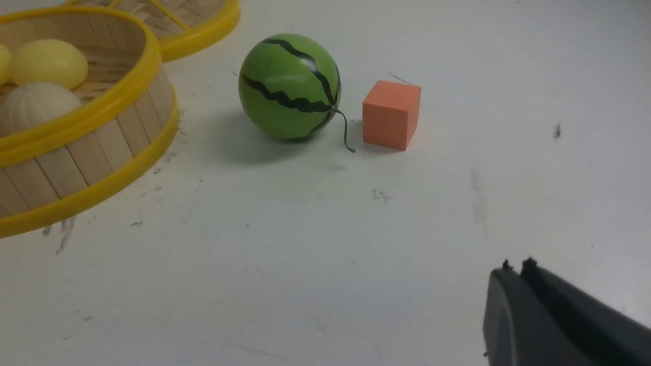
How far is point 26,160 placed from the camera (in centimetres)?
29.5

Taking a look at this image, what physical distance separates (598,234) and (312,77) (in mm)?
217

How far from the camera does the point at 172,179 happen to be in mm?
357

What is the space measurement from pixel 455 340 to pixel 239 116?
26.7cm

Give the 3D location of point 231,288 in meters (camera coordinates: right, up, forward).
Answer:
(-0.064, -0.059, 0.282)

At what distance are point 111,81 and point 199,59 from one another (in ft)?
0.388

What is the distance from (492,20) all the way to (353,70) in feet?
0.605

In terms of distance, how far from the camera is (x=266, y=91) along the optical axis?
33.1 cm

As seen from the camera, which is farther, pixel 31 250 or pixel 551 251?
pixel 31 250

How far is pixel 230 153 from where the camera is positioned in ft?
1.229

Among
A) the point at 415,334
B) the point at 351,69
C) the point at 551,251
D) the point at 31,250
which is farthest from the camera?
the point at 351,69

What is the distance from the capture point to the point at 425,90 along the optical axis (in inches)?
16.72

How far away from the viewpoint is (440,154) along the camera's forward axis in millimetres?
360

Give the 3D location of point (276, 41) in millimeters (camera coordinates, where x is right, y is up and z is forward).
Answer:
(-43, 109, 338)

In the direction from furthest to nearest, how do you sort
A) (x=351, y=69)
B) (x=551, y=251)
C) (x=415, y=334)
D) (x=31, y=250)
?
(x=351, y=69) → (x=31, y=250) → (x=551, y=251) → (x=415, y=334)

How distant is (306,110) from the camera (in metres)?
0.339

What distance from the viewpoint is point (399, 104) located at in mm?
344

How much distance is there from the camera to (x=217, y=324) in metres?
0.266

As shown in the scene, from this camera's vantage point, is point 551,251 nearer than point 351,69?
Yes

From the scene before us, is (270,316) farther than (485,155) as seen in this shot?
No

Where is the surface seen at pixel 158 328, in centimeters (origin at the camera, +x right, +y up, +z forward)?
(-10.1, -7.9, 26.6)

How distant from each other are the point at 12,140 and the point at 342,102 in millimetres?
251

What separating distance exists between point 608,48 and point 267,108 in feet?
1.156
